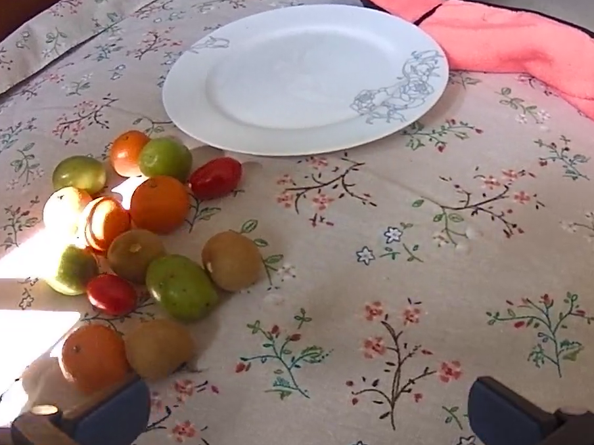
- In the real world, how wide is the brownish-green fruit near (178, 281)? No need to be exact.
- It's about 1 inch across.
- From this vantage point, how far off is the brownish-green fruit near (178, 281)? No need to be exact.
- Looks like 9 inches.
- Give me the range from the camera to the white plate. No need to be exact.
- Depth: 13 inches.
